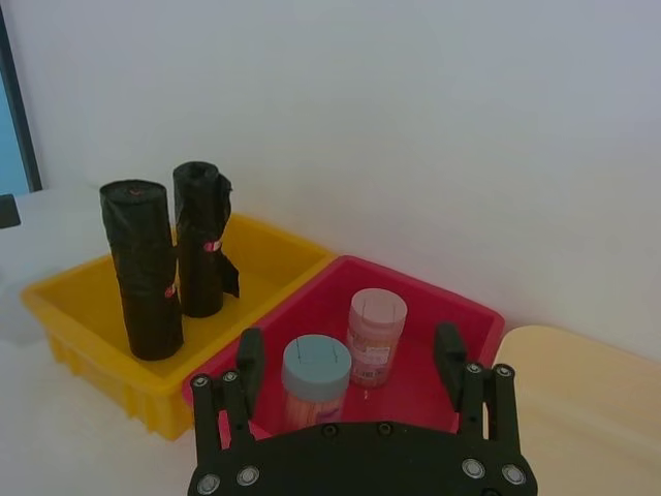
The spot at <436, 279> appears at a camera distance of 42.2 centimeters.
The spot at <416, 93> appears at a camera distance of 36.4 centimeters.
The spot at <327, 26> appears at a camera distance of 38.3 centimeters.
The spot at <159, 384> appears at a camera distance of 27.1 centimeters.
